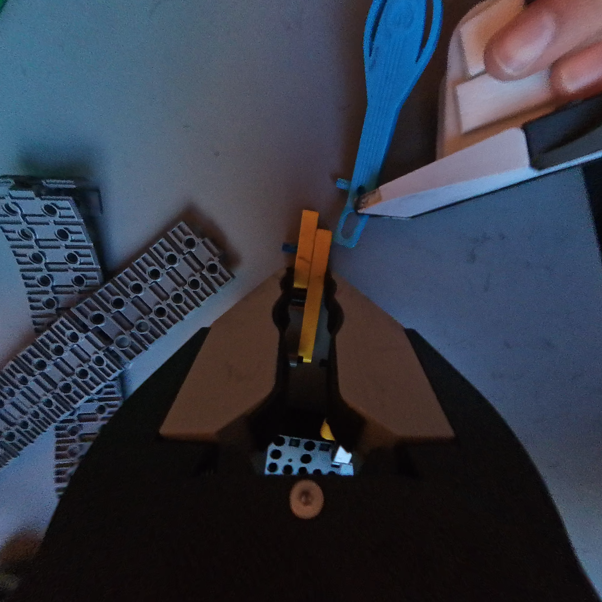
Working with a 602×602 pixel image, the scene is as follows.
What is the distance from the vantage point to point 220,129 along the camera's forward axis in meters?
0.14

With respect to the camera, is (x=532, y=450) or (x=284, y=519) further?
(x=532, y=450)

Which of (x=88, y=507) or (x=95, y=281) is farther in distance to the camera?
(x=95, y=281)

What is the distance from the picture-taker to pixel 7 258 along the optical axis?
0.15 m

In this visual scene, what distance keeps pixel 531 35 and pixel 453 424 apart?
106 mm

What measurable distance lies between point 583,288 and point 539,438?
0.323ft

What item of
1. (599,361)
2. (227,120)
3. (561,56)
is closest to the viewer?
(561,56)

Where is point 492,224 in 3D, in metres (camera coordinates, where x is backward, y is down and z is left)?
(-0.150, -0.042, -0.103)

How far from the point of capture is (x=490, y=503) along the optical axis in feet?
0.17

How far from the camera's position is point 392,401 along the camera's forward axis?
71 millimetres

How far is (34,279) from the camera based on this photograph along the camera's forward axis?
14.4 cm

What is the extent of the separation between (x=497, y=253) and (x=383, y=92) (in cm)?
10.4

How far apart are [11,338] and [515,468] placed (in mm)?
225

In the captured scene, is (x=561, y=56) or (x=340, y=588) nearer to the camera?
(x=340, y=588)

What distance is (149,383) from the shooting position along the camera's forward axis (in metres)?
0.08

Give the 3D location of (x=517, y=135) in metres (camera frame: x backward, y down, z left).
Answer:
(-0.086, -0.052, -0.067)

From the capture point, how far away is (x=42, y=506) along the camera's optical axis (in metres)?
0.18

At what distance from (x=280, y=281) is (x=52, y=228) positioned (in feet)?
0.35

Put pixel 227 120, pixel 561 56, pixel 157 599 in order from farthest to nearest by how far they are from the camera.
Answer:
pixel 227 120 > pixel 561 56 > pixel 157 599

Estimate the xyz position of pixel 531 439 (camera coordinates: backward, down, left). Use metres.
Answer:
(-0.179, 0.089, -0.149)

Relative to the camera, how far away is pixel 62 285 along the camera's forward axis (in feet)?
0.48

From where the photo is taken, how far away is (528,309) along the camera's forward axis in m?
0.16

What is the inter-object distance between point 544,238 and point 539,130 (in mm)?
94
